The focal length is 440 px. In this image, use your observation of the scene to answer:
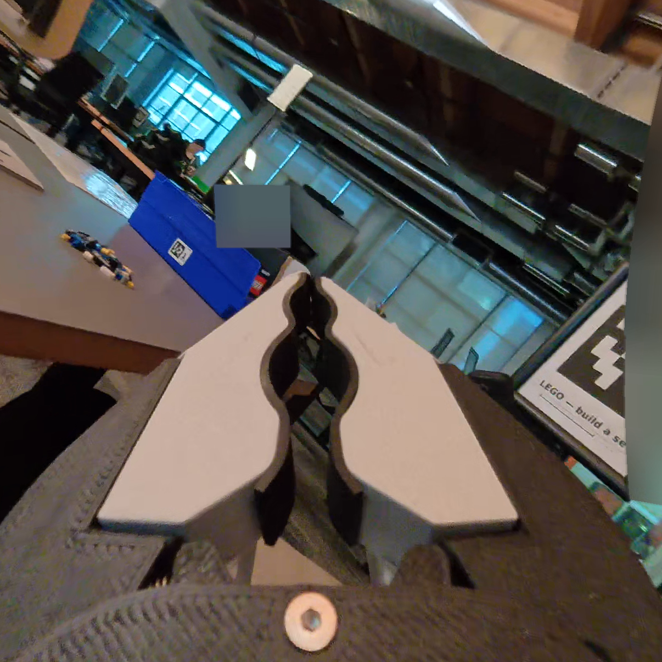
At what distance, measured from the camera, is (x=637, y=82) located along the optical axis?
8.021 feet

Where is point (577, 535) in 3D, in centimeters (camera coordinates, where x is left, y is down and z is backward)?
(-3.5, 2.9, -6.5)

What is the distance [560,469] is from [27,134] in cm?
95.6

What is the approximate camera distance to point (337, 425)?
0.268 feet

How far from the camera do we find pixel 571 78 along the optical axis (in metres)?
2.549

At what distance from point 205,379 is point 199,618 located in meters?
0.047

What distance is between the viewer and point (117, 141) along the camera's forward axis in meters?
2.554

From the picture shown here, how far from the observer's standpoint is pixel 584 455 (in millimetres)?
677

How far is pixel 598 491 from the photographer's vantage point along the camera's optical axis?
4.102m

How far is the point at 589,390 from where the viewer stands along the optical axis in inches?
27.96

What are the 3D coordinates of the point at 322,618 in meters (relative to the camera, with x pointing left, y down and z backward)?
(0.001, 0.034, -0.053)

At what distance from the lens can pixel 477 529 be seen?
2.58 inches

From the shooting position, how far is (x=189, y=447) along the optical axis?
75 millimetres

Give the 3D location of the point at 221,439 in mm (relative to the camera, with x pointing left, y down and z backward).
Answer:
(19, 19, -77)
